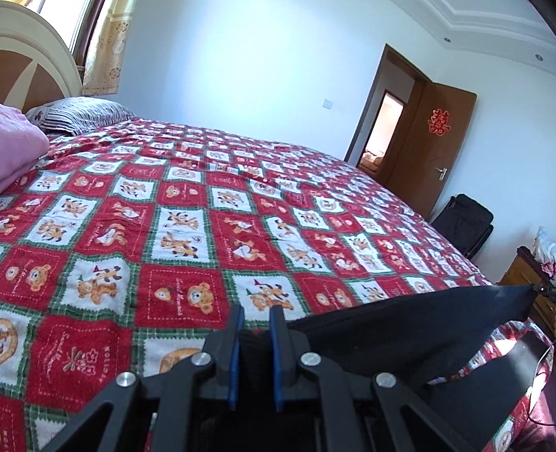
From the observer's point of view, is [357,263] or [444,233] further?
[444,233]

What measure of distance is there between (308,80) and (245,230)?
2.24 m

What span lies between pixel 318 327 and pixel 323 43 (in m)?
2.61

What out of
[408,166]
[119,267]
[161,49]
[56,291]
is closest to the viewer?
[56,291]

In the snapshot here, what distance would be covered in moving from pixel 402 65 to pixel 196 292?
331.1cm

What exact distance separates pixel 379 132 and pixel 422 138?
2010 mm

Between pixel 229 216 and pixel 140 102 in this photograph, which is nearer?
pixel 229 216

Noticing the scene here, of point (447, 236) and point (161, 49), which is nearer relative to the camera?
point (161, 49)

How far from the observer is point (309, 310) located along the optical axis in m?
0.28

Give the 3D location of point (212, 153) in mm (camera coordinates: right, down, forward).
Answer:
(-209, -239, 762)

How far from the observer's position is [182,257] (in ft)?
0.93

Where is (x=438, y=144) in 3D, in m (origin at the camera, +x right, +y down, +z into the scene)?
(1.854, -0.975, 2.278)

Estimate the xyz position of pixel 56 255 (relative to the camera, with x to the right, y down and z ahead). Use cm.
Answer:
(-25.3, 2.7, 19.4)

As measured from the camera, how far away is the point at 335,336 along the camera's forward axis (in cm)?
11.1

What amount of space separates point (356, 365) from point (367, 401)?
5.2 cm

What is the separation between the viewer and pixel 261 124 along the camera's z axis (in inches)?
86.47

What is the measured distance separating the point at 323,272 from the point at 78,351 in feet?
1.10

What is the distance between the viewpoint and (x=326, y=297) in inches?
12.29

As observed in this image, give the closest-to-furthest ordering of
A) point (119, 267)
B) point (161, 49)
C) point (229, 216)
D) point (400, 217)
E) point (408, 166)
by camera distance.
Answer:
point (119, 267)
point (229, 216)
point (400, 217)
point (161, 49)
point (408, 166)

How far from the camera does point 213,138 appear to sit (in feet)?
3.47

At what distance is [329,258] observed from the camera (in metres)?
0.43

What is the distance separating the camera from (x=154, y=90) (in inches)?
67.27

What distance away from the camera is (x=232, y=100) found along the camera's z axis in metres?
2.00
